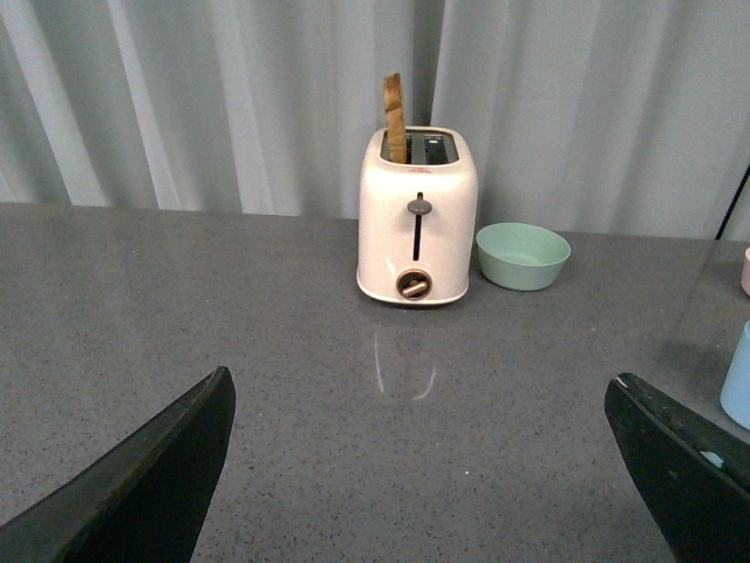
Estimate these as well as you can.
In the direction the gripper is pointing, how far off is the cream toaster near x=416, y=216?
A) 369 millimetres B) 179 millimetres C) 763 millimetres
A) 369 millimetres
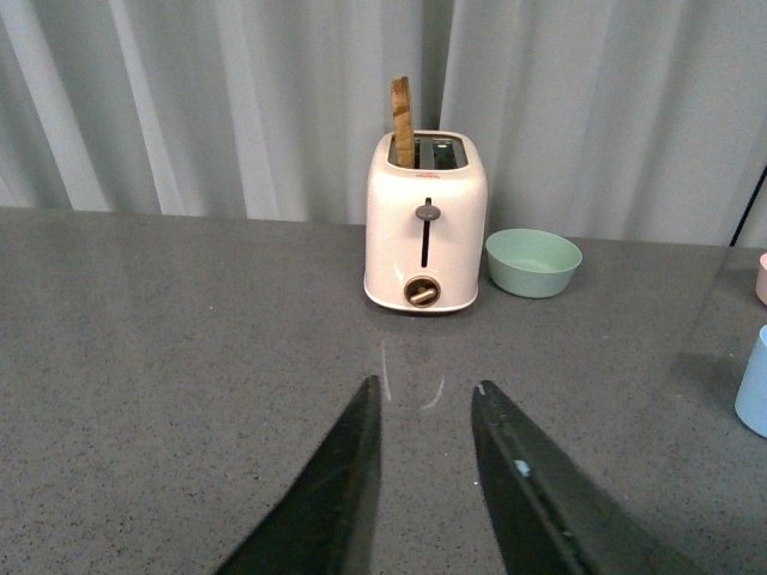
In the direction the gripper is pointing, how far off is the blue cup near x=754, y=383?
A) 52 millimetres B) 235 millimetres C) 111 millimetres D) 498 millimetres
B) 235 millimetres
